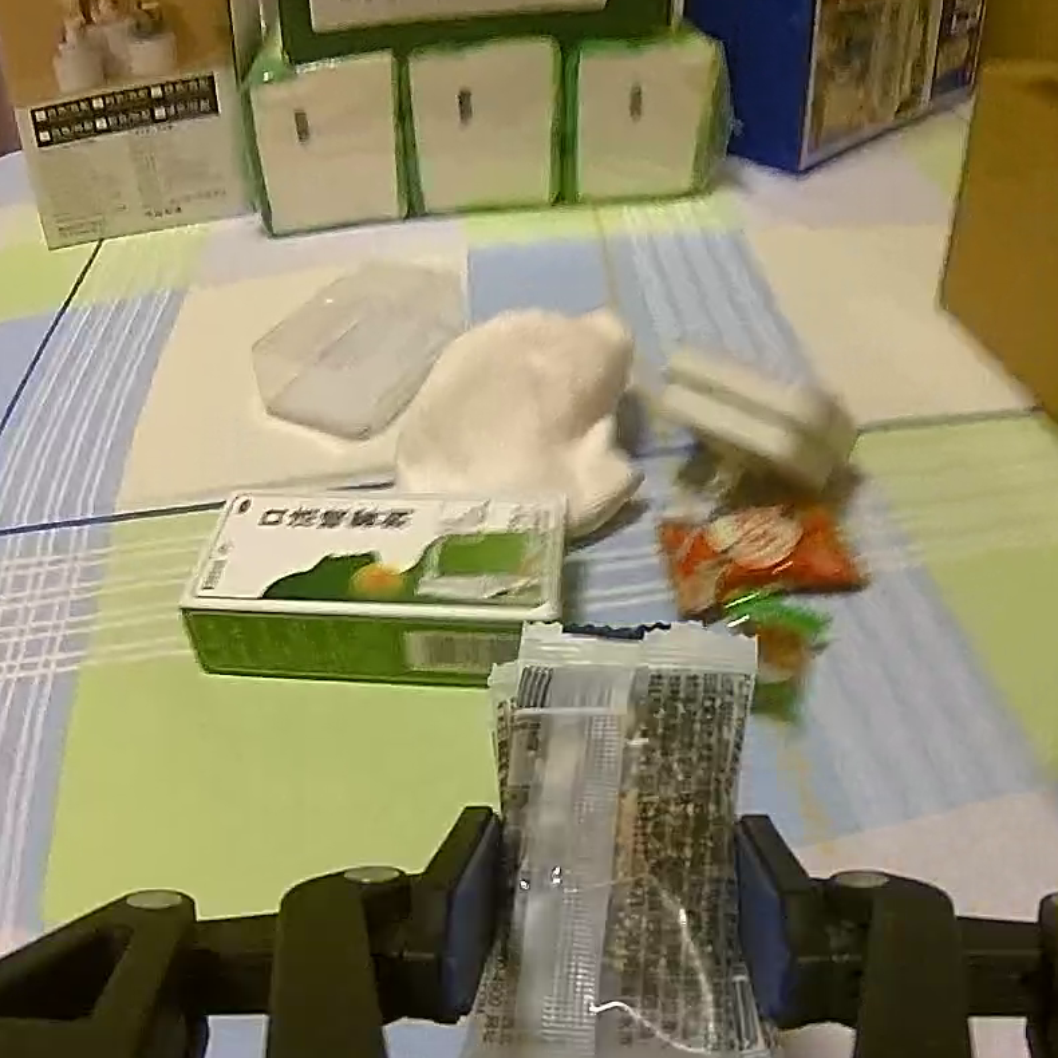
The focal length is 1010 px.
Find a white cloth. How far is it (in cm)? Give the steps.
Location: (517, 409)
Edge pixels: (402, 422), (615, 422)
Size in the image = 615 - 402 = 213 px
Physical size: about 7.4 cm
Distance from the camera = focal length * physical size / size in the image = 1010 * 7.4 / 213 = 35.1 cm
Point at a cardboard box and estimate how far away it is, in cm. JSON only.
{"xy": [123, 16], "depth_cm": 41.4}
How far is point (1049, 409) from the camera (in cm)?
40.3
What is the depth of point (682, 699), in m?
0.160
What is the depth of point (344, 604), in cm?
28.4
